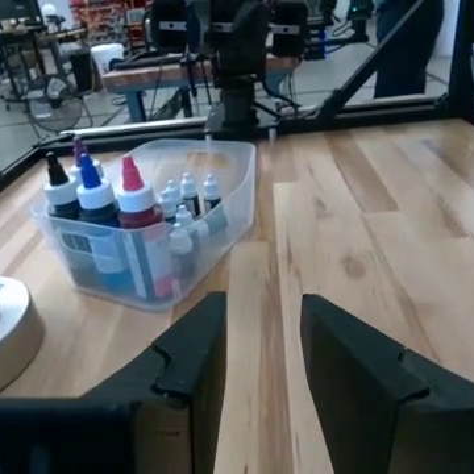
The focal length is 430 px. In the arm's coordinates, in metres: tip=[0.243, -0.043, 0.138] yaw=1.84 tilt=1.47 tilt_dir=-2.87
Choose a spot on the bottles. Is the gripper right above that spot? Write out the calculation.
Bottles: pixel (132, 208)
Going straight down, the gripper lands: below the image
Offset right in the image: about -0.091 m
Offset up in the image: about 0.216 m
Image right, in the arm's axes = (cos(yaw), sin(yaw)) = (cos(1.84), sin(1.84)) = (-0.266, 0.964)
Image up, in the arm's axes = (-sin(yaw), cos(yaw)) = (-0.964, -0.266)
Move = offset right * image right + offset up * image up = -0.091 * (-0.266, 0.964) + 0.216 * (-0.964, -0.266) = (-0.184, -0.145) m
New position = tip + move = (0.243, -0.043) + (-0.184, -0.145) = (0.059, -0.188) m
Length of the move = sqrt((-0.184)^2 + (-0.145)^2) = 0.234 m
Lined up (within 0.02 m)? 0.234 >= 0.02, so no
